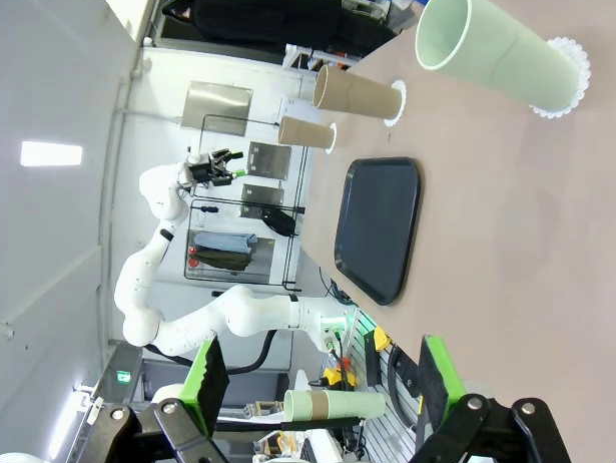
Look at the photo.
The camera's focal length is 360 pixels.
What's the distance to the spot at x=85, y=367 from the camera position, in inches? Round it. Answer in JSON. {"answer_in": 139}
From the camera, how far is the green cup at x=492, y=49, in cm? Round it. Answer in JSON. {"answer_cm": 24}
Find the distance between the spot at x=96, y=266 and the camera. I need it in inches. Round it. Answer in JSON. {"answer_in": 142}
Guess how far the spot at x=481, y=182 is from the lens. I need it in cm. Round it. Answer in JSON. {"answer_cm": 43}
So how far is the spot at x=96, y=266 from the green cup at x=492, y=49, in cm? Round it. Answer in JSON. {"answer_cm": 422}
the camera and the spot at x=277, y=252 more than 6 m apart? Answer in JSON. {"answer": false}
